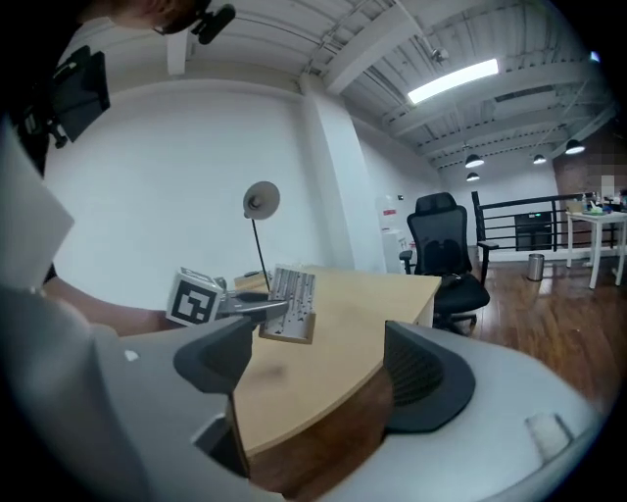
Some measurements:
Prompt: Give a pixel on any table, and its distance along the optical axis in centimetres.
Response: (333, 353), 28.1 centimetres

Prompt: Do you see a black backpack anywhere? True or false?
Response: false

